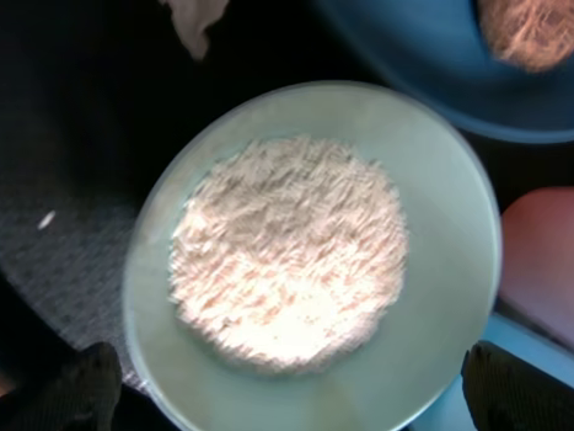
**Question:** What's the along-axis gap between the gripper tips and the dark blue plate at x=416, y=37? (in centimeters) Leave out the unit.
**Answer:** 10.1

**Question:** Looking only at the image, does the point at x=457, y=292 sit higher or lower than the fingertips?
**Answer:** higher

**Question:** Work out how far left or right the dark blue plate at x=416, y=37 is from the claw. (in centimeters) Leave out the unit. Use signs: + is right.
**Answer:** 4.8

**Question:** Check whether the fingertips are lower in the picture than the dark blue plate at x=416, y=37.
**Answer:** yes

